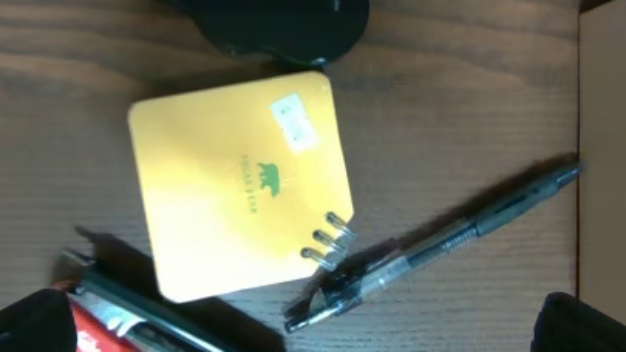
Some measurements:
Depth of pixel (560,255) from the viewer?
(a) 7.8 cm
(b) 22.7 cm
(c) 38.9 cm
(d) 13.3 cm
(b)
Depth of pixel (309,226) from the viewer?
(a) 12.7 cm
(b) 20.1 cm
(b)
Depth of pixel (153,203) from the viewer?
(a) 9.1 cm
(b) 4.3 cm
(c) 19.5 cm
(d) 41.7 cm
(c)
